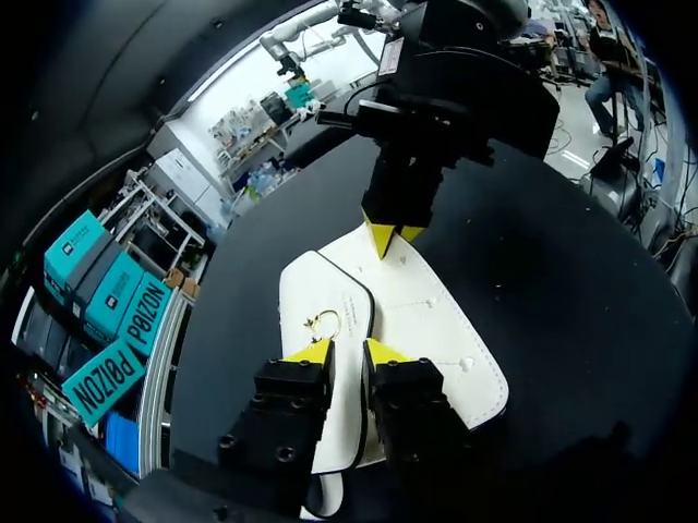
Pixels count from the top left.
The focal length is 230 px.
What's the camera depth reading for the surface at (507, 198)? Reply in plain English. It's roughly 19.3 centimeters from the lens.
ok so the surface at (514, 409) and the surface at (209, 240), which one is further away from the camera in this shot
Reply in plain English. It's the surface at (209, 240).
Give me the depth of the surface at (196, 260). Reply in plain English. Roughly 339.8 centimeters.
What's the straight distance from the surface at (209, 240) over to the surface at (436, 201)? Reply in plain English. Just about 399.6 centimeters.
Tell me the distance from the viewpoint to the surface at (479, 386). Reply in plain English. I'd estimate 8.4 centimeters.
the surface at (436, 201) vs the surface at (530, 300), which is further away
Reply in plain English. The surface at (436, 201) sits farther back.
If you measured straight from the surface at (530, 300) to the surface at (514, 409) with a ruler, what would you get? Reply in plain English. Around 8.0 centimeters.
